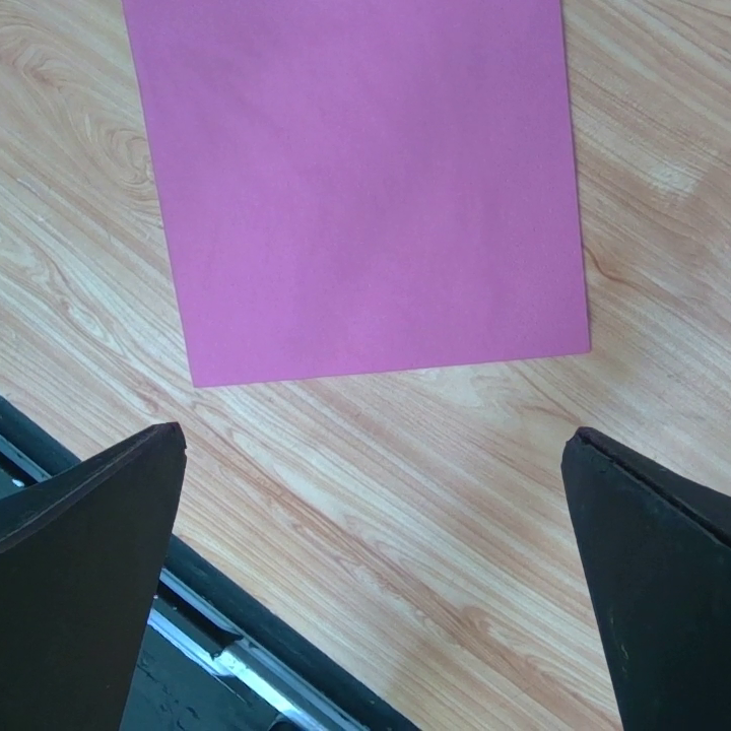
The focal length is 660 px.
fingertip approach distance the paper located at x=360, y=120 - 192 millimetres
the paper sideways correction - left: 5 millimetres
